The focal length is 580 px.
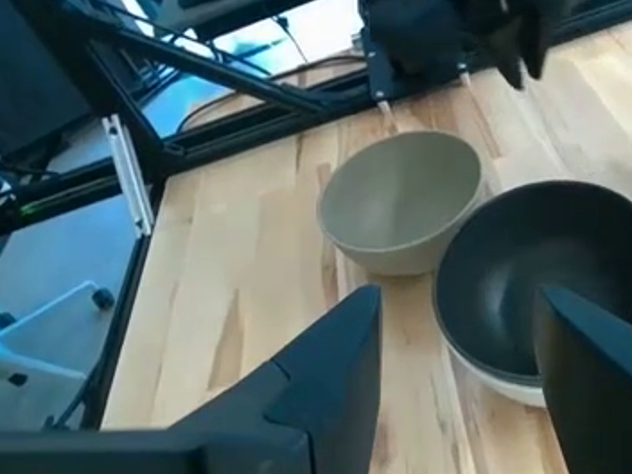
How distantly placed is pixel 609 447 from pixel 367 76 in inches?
29.13

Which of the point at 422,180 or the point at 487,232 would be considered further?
the point at 422,180

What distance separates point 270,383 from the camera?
0.235 ft

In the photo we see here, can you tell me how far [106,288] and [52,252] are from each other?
45.8 centimetres

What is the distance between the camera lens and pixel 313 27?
1.088m

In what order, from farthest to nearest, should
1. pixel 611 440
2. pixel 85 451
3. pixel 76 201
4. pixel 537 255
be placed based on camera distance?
pixel 76 201 → pixel 537 255 → pixel 611 440 → pixel 85 451

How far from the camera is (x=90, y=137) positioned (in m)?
3.225

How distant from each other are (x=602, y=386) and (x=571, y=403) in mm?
12

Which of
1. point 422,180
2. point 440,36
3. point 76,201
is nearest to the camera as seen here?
point 440,36

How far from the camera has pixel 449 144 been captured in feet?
1.709

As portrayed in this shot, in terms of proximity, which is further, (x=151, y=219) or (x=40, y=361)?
(x=40, y=361)

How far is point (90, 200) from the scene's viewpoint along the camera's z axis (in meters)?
0.879

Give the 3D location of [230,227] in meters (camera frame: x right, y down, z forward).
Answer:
(-0.093, -0.012, 0.690)

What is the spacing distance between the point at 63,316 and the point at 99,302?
0.485 ft

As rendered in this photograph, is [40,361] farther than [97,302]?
No

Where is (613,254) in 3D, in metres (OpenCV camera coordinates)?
(0.205, 0.012, 0.377)

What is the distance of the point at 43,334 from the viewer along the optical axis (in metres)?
2.083

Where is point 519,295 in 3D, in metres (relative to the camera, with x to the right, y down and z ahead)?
(0.152, 0.044, 0.418)

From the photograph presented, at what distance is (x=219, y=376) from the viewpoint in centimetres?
54.2

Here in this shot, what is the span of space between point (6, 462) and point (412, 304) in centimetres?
47.9

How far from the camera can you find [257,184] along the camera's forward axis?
2.397 ft

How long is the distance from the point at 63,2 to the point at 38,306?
1782 mm

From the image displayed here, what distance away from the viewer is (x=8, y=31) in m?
2.725
